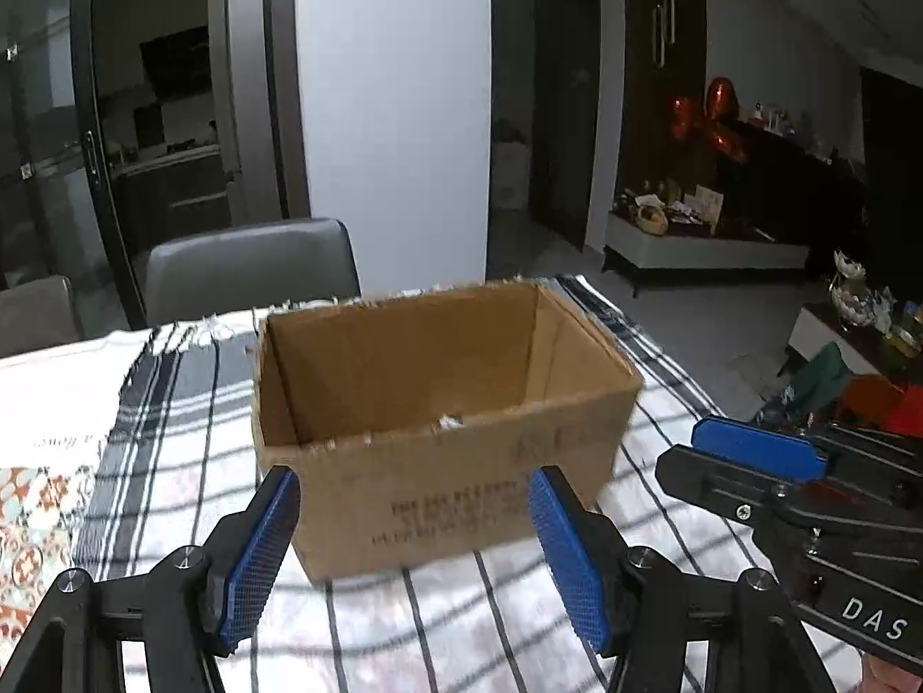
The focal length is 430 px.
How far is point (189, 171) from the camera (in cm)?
270.7
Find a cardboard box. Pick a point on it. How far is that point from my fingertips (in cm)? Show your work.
Where the fingertips would meet: pixel (413, 474), depth ≈ 13.1 cm
Cardboard box: pixel (413, 416), depth ≈ 40.1 cm
Forward = object depth − fingertip depth = 40.1 − 13.1 = 27.0 cm
Right of the fingertips ≈ -0.1 cm
Down from the fingertips ≈ 1.5 cm
Straight-line distance = √(forward² + right² + down²) = √(27.0² + (-0.1)² + 1.5²) = 27.0 cm
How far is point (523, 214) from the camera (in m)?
3.374
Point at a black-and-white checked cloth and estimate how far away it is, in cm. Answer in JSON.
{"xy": [440, 678], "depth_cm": 23.0}
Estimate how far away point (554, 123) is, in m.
2.712
